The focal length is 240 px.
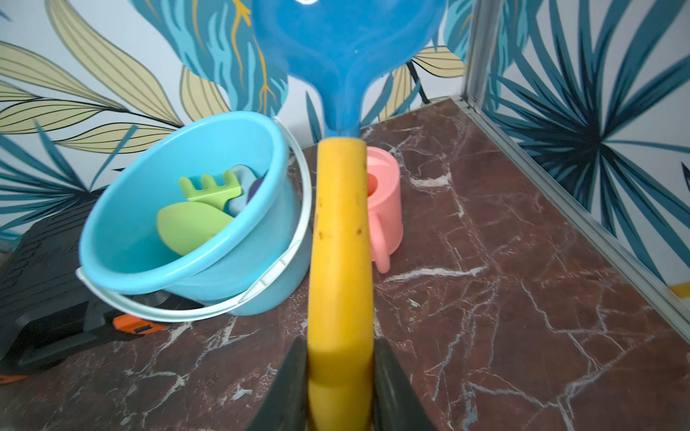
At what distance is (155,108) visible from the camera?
1.510 ft

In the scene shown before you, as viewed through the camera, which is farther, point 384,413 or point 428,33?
point 428,33

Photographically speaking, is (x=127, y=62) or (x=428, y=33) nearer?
(x=428, y=33)

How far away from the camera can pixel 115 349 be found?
367 mm

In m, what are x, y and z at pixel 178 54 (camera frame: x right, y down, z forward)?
(-0.271, -0.250, 0.410)

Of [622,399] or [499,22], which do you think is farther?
[499,22]

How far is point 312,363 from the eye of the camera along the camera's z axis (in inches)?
2.93

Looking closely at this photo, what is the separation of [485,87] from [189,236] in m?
0.606

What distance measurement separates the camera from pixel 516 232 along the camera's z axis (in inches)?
12.79

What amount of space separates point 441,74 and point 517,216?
33.1cm

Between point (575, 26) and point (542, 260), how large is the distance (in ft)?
0.925

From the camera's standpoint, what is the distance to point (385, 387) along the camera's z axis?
6.9cm

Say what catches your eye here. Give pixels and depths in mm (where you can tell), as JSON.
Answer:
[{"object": "green trowel", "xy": [191, 225], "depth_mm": 314}, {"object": "green rake", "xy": [212, 189], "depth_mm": 343}, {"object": "pale blue trowel", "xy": [239, 205]}]

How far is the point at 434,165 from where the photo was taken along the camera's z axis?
0.423 metres

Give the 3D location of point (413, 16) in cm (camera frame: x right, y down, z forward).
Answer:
(2.7, -6.6, 8.7)

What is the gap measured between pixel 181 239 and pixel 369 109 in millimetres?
431

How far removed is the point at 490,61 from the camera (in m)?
0.477

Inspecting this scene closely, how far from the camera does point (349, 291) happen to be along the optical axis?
76 mm
